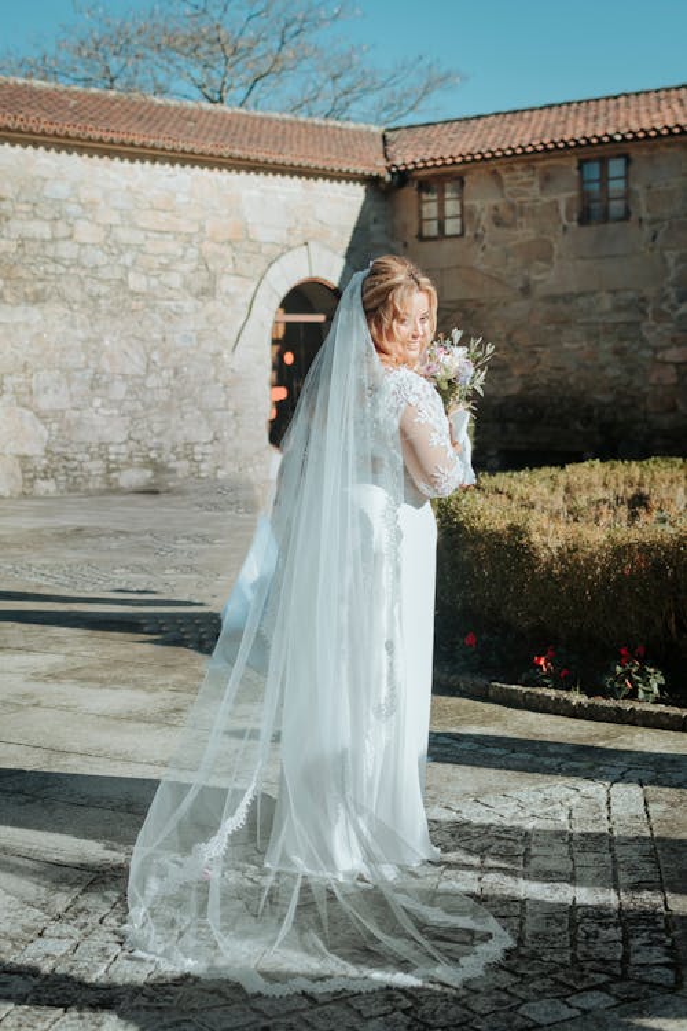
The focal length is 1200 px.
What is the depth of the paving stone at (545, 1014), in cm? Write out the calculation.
Edge pixels: (518, 1012), (579, 1012)
Physical size ≈ 13.5 cm
Size in pixels = 579 − 518 = 61 px
Distance = focal length × physical size ÷ size in pixels = 1200 × 13.5 ÷ 61 = 265.6 cm
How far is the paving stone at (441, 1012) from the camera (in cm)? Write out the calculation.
Edge pixels: (410, 1016), (474, 1016)
Physical size ≈ 14.2 cm
Size in pixels = 474 − 410 = 64 px
Distance = focal length × physical size ÷ size in pixels = 1200 × 14.2 ÷ 64 = 266.2 cm
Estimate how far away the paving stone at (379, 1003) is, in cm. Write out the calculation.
Edge pixels: (353, 1007), (408, 1000)
Physical size ≈ 12.5 cm
Size in pixels = √((408 − 353)² + (1007 − 1000)²) = 55 px
Distance = focal length × physical size ÷ size in pixels = 1200 × 12.5 ÷ 55 = 272.7 cm
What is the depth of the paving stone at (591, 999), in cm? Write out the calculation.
Edge pixels: (570, 1003), (612, 997)
Physical size ≈ 9.6 cm
Size in pixels = √((612 − 570)² + (1003 − 997)²) = 42 px
Distance = focal length × physical size ÷ size in pixels = 1200 × 9.6 ÷ 42 = 274.3 cm
